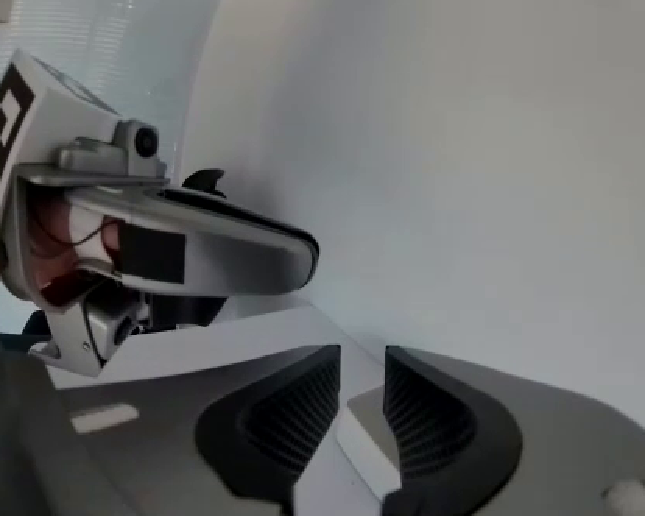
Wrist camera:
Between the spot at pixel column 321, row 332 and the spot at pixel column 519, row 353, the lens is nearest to the spot at pixel column 519, row 353.
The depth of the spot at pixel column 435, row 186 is 32 cm.
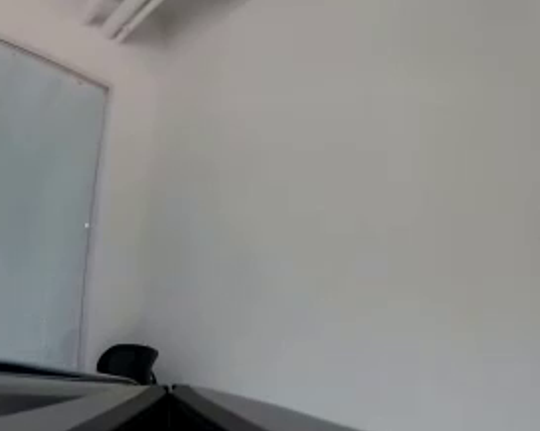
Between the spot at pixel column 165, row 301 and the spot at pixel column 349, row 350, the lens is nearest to the spot at pixel column 349, row 350.
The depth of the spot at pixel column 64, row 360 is 99 cm.
